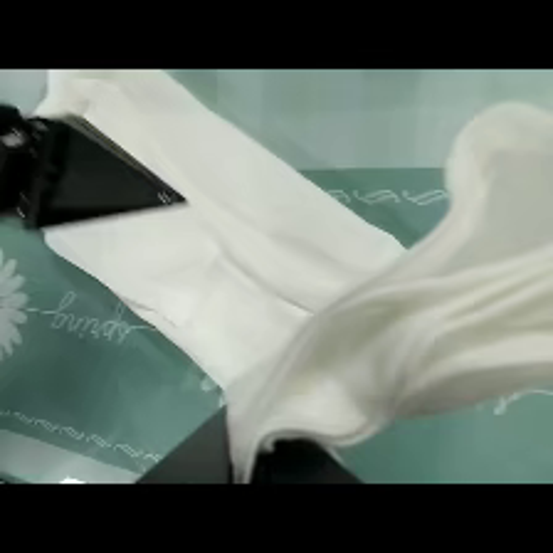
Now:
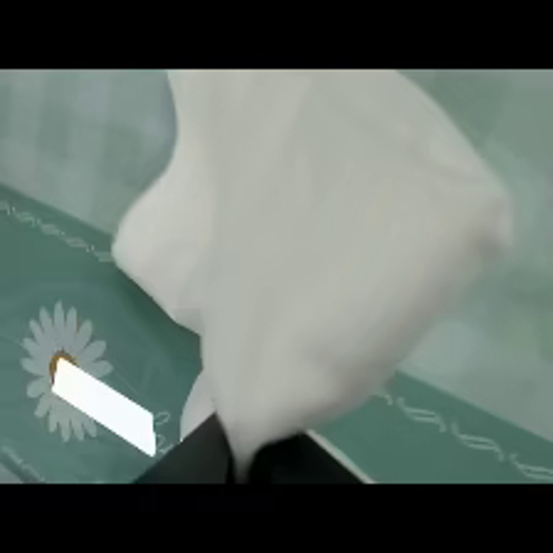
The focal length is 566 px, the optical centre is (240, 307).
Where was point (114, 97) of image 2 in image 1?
out of view
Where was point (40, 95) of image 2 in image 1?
out of view
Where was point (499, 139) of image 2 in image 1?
out of view
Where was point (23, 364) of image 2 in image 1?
out of view
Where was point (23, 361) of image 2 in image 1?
out of view
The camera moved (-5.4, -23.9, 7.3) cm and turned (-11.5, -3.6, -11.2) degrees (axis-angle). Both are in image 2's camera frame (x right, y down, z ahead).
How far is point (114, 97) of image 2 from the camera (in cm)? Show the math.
Same point in image 1: out of view, so can't triangulate
Depth ≈ 44.0 cm
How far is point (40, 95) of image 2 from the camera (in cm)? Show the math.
Same point in image 1: out of view, so can't triangulate
Depth ≈ 49.5 cm
